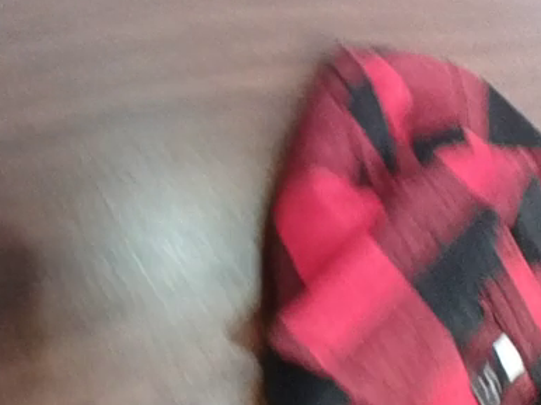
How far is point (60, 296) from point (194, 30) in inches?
4.08

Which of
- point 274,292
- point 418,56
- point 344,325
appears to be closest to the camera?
point 344,325

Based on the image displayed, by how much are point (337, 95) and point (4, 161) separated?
0.11 m

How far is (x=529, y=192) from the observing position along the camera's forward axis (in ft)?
0.53

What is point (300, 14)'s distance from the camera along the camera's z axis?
182 millimetres

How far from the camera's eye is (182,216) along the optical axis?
153 mm

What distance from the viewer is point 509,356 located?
0.541ft

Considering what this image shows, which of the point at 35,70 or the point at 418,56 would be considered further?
the point at 418,56

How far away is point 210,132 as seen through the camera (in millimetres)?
161

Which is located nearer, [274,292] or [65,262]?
[65,262]

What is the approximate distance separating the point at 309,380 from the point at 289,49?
12.1 cm

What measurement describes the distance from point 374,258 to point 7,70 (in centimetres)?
13.3

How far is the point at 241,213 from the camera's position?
0.16 metres

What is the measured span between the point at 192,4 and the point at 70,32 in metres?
0.05

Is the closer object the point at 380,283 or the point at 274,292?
the point at 380,283

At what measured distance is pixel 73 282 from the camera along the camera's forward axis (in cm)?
13.7

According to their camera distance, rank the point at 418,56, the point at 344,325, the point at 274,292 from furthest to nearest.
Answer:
the point at 418,56, the point at 274,292, the point at 344,325

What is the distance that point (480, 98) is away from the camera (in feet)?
0.70

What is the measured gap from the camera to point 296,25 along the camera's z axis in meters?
0.18

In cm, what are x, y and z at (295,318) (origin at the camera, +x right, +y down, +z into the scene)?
(0.7, 3.3, 13.3)

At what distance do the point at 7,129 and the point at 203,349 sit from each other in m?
0.10

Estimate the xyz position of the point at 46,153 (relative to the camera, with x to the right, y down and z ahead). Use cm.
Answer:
(-7.1, -1.7, 13.9)

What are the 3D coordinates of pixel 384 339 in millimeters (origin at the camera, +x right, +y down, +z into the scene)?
(35, 41, 135)
